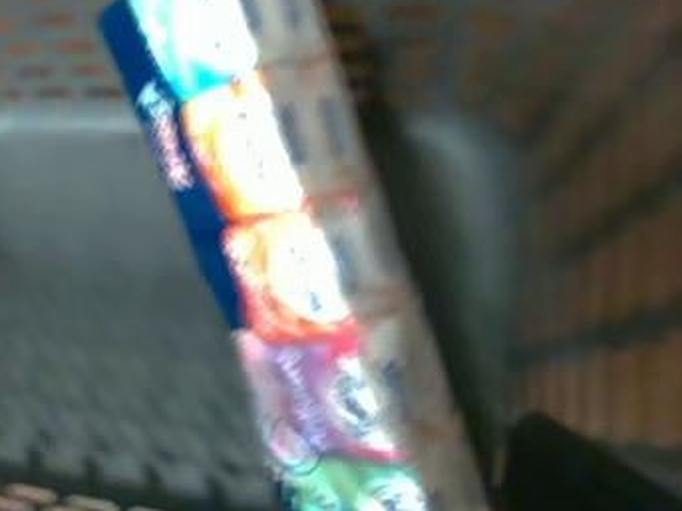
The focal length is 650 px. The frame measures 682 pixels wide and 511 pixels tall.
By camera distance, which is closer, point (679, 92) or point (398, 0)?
point (679, 92)

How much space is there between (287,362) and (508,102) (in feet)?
0.561

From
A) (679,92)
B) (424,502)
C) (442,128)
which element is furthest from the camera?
(442,128)

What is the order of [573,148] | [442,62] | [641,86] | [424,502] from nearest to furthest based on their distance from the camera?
1. [641,86]
2. [424,502]
3. [573,148]
4. [442,62]

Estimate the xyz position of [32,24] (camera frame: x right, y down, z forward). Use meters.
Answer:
(-0.159, -0.120, 0.307)

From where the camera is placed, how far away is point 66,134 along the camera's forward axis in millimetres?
393

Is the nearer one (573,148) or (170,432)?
(573,148)

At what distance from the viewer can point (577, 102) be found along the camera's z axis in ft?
0.935

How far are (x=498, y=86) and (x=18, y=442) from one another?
327 mm

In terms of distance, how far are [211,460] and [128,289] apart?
11.0 cm

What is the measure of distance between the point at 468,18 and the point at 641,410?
176 millimetres

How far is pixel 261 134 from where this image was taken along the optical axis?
0.239 metres

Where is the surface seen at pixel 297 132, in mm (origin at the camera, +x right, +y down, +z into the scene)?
(-17, -46, 241)

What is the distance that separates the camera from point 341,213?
25.3 centimetres

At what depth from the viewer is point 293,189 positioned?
0.800ft

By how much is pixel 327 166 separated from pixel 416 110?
0.434ft

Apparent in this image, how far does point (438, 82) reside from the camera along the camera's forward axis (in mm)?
348

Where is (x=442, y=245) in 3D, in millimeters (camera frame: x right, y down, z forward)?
(51, -6, 356)

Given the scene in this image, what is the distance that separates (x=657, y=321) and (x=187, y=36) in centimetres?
18.3

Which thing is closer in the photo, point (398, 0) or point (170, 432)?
point (398, 0)

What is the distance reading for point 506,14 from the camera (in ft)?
0.944

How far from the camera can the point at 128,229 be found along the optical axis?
14.90 inches

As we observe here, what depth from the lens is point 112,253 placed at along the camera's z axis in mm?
376
